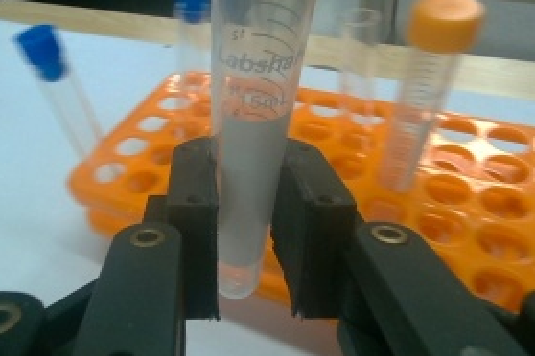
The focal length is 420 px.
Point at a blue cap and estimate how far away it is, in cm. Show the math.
Pixel: (35, 39)
Edge pixels: (29, 61), (58, 46)
Apparent size = √((58 − 29)² + (61 − 46)²) = 33 px
Real size ≈ 1.3 cm
Distance = focal length × real size / apparent size = 420 × 1.3 / 33 = 16.5 cm
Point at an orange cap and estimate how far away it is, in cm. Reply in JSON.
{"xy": [445, 14], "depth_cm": 13.0}
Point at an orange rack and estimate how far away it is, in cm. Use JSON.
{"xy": [511, 201], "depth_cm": 17.9}
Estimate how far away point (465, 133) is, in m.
0.22
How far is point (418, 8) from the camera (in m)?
0.14
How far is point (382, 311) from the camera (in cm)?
6.2
